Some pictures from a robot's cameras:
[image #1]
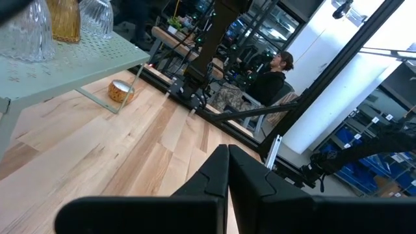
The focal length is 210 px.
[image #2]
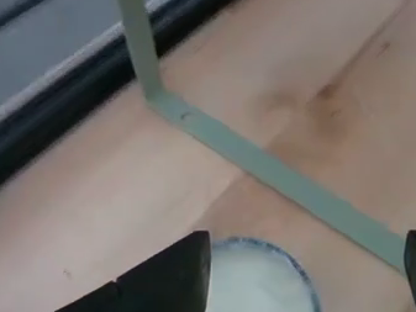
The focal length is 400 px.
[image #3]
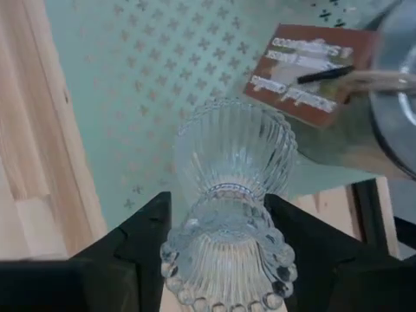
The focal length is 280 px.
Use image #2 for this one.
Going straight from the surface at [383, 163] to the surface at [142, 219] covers 14.6 cm.
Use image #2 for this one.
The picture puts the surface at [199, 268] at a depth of 9.4 cm.
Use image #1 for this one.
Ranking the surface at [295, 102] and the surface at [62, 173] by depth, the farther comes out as the surface at [295, 102].
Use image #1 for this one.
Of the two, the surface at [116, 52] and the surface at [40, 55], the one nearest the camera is the surface at [40, 55].
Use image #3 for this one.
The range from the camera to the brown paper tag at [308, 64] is 13.7 cm.
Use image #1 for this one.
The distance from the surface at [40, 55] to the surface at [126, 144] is 24.4 cm.
